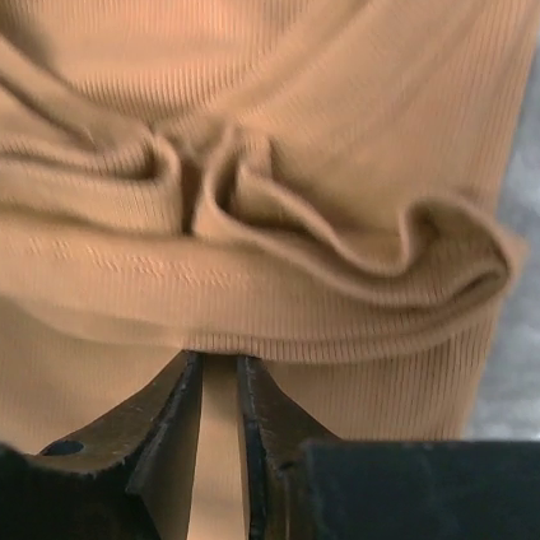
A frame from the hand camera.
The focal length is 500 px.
the tan cloth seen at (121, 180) ahead of fingertips along the tool axis ... 2.1 centimetres.
sideways move to the tan cloth ... Left: 2.3 centimetres.
